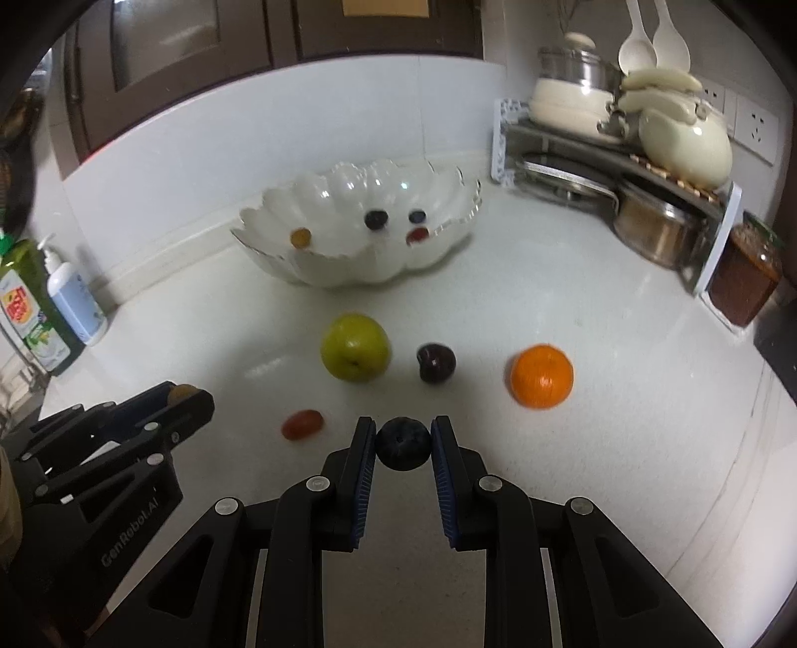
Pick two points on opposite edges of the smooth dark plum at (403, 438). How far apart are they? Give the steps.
Real size ≈ 2.1 cm
Endpoints: (403, 416), (403, 471)
Apparent size = 471 − 416 = 55 px
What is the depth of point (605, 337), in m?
0.237
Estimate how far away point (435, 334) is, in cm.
25.3
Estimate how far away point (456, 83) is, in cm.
38.1
